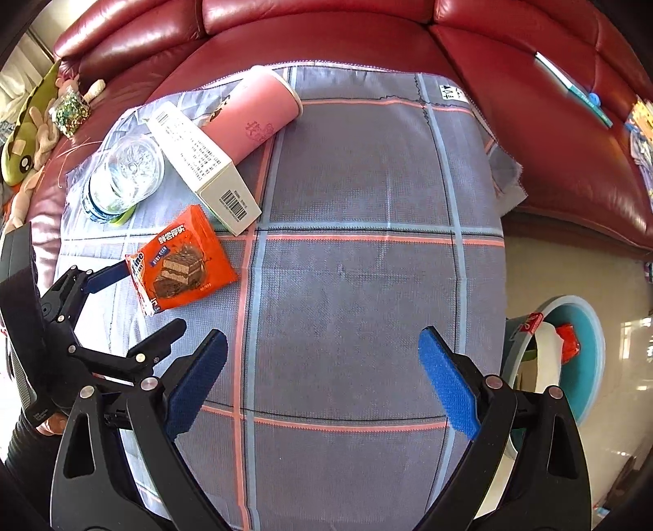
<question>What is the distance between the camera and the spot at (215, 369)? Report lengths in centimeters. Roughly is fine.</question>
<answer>9 centimeters.</answer>
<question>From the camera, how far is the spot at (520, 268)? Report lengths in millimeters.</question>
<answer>604 millimeters.</answer>
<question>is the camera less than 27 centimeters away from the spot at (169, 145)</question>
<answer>Yes.</answer>
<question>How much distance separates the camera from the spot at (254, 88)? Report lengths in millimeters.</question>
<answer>172 millimeters.</answer>
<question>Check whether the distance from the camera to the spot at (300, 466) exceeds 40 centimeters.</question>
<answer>No.</answer>
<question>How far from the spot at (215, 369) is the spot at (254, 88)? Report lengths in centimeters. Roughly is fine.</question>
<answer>21 centimeters.</answer>
